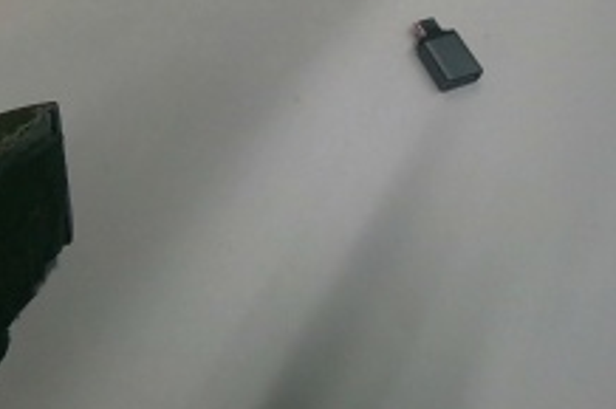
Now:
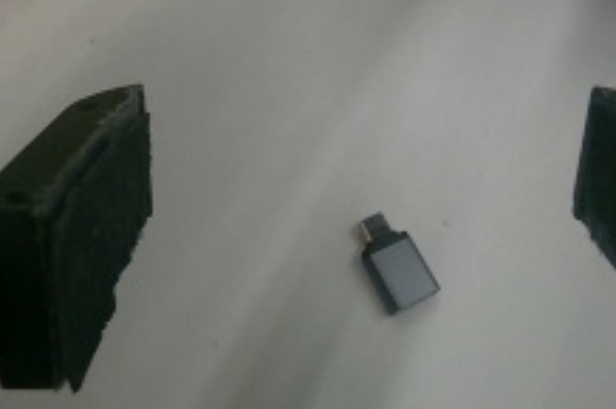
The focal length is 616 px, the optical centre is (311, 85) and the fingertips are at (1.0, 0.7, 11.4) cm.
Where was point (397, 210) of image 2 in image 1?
[447, 16]
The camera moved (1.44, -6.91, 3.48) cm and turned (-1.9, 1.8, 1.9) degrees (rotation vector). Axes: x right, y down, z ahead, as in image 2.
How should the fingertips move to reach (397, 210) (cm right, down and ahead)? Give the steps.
In image 1: (447, 16)
Lens distortion: small
Corrected for the turn = (447, 16) rotated by (1.9, -1.8, -1.9) degrees = (425, -8)
Disparity in y = -8 − 210 = -218 px
Pixels from centre = -8 − 85 = -93 px
Depth = (focal length × move down − pixels from centre × move ahead) / disparity = (616 × (-6.91) − (-93) × 3.48) / (-218) = (-4256.56 − (-323.64)) / (-218) = -3932.92 / (-218) = 18.0 cm
Right of the camera = (x − centre x) × depth / focal length = (397 − 311) × 18.0 / 616 = 2.5 cm
Down from the camera = (y − centre y) × depth / focal length = (210 − 85) × 18.0 / 616 = 3.7 cm
Offset = (right, down, depth) − fingertips = (2.5, 3.7, 18.0) − (1.0, 0.7, 11.4) = (1.5, 3.0, 6.6) cm
If I closed now, would that point be between the fingertips? no
